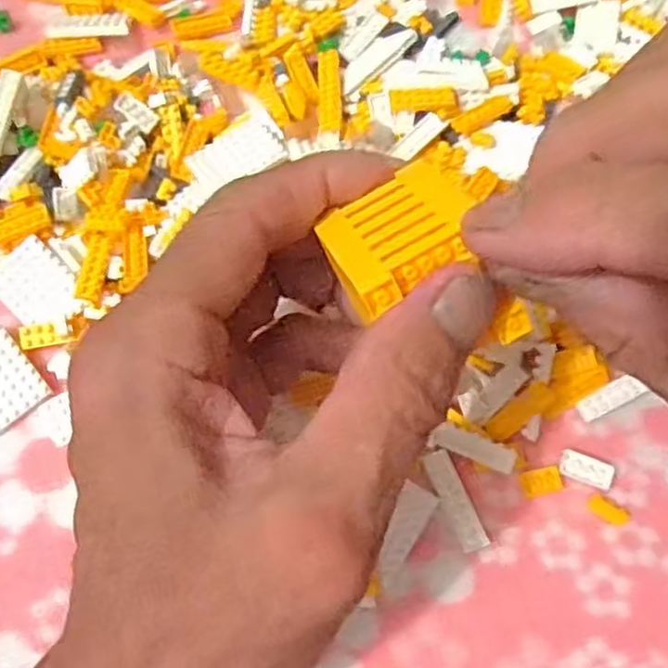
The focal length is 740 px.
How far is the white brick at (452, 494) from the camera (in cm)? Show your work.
Opposite edges: (431, 450), (478, 551)
Physical span ≈ 3.5 cm
Span in the image = √((478 − 431)² + (551 − 450)²) = 111 px
Distance from the camera = focal length × physical span ÷ span in the image = 740 × 3.5 ÷ 111 = 23.3 cm
